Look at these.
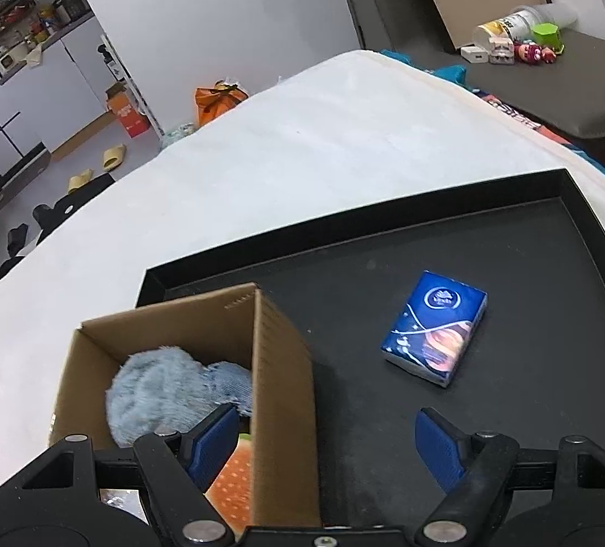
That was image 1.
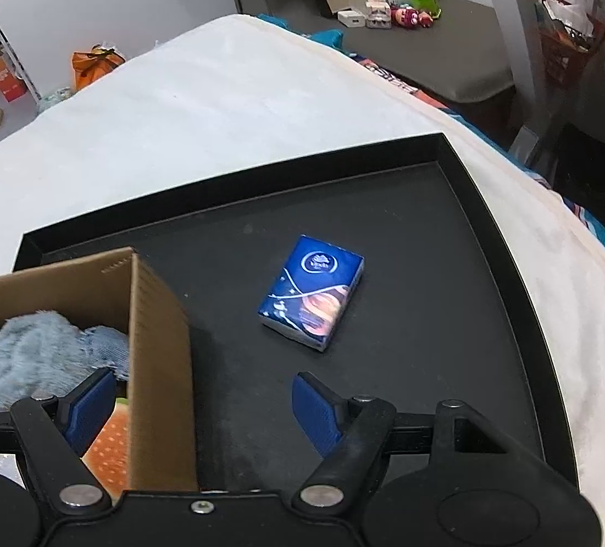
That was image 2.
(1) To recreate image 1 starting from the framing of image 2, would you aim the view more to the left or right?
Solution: Left
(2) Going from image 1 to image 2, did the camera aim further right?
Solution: Yes
